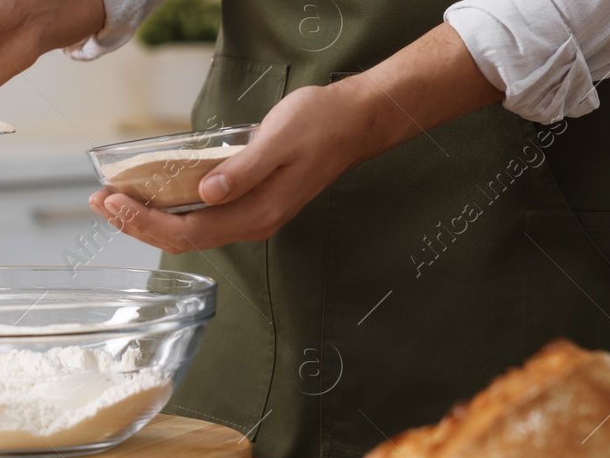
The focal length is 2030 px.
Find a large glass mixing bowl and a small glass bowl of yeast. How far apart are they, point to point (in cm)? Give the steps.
Large glass mixing bowl: at (15, 352), depth ≈ 127.5 cm
Small glass bowl of yeast: at (168, 165), depth ≈ 145.3 cm
Gap across the image ≈ 15.5 cm
Depth gap = 145.3 − 127.5 = 17.8 cm
Distance = √(gap across the image² + depth gap²) = √(15.5² + 17.8²) = 23.6 cm
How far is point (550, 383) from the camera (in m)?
1.058
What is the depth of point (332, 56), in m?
1.647
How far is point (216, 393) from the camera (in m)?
1.729
